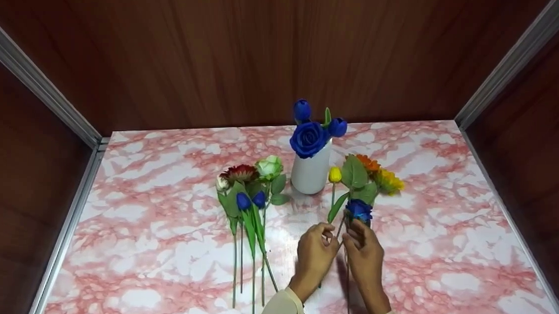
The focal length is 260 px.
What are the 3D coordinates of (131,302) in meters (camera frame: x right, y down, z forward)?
(-0.325, 0.320, 0.564)

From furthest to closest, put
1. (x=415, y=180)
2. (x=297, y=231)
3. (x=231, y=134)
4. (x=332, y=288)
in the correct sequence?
(x=231, y=134) > (x=415, y=180) > (x=297, y=231) > (x=332, y=288)

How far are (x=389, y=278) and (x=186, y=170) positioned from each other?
0.594m

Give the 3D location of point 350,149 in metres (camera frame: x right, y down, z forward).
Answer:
(0.214, -0.023, 0.795)

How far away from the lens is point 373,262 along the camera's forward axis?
490mm

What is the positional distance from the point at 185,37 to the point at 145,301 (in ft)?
1.954

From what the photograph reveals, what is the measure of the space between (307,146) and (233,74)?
1.109ft

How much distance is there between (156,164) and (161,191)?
93 mm

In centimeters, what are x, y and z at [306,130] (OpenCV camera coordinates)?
(4.9, -4.9, 47.8)

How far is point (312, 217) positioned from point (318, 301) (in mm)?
193

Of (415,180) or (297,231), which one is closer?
(297,231)

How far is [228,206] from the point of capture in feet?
2.183

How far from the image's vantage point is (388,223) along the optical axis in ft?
2.181

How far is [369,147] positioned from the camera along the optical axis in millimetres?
798

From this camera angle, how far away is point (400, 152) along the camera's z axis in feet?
2.576

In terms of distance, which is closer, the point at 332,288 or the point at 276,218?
the point at 332,288

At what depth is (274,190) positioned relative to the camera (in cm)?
71.1

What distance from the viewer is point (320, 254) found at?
1.645 ft

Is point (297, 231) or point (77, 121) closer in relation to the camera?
point (297, 231)

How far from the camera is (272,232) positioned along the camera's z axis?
0.654m

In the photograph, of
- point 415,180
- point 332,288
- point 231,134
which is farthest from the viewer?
point 231,134

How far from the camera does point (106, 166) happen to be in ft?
2.493

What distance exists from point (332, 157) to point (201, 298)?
19.58 inches
